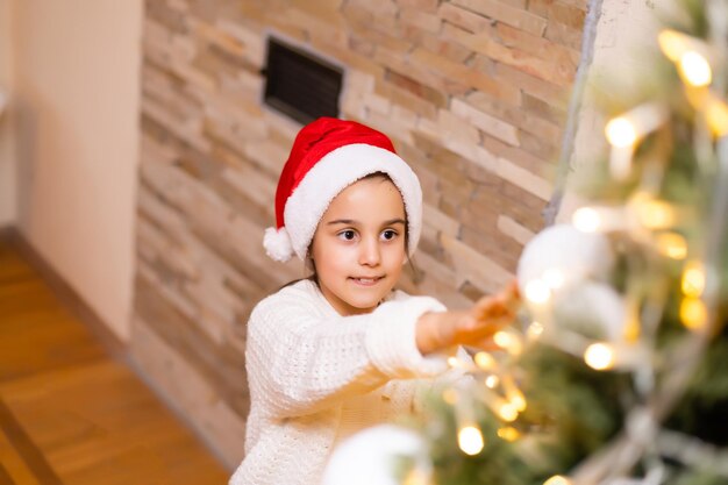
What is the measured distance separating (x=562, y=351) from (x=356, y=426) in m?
0.63

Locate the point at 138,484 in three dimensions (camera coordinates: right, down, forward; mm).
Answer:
(-606, 651, 2418)

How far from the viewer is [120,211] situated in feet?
9.52

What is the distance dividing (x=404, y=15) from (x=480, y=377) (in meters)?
0.73

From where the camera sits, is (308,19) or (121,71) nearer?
(308,19)

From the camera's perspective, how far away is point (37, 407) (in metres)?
2.67

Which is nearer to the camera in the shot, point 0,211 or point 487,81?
point 487,81

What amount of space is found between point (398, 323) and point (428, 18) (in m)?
0.90

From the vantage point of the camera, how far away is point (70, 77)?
3.06 meters

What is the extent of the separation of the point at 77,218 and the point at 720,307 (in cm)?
286

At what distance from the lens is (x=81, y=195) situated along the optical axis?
313cm

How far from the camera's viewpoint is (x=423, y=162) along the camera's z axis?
5.79ft

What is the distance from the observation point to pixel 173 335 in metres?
2.70

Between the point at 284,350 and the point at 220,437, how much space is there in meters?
1.46

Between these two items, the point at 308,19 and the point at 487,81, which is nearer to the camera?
the point at 487,81

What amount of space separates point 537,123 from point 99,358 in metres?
1.95

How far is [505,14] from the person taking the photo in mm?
1540

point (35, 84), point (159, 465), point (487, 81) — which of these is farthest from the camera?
point (35, 84)

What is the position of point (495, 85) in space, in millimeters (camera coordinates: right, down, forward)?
(233, -277, 1585)

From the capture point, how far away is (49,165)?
11.0ft

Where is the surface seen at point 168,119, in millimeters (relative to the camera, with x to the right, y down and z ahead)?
(-553, -348, 2535)

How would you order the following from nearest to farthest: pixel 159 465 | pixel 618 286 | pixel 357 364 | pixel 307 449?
pixel 618 286 < pixel 357 364 < pixel 307 449 < pixel 159 465

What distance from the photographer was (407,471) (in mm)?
762
